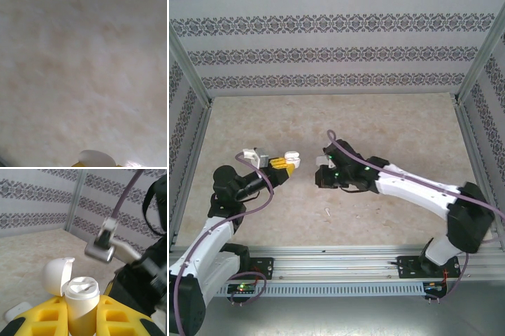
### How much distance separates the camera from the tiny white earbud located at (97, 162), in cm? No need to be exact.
9 cm.

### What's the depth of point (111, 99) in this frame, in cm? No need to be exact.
27 cm.

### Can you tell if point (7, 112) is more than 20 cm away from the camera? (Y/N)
Y.

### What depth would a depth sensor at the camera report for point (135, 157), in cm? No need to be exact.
25 cm.

